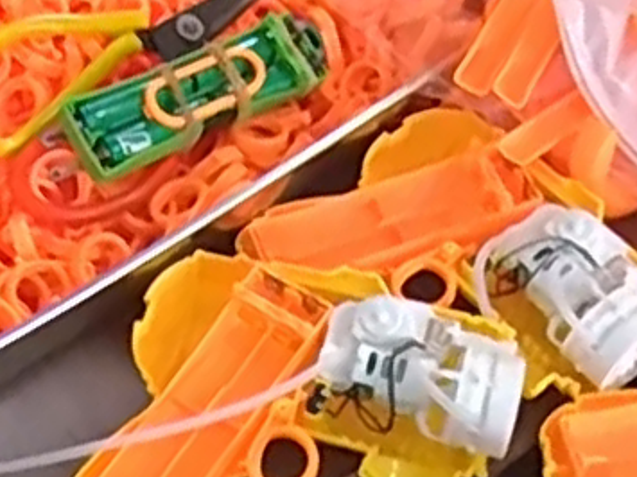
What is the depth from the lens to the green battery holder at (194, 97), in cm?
41.5
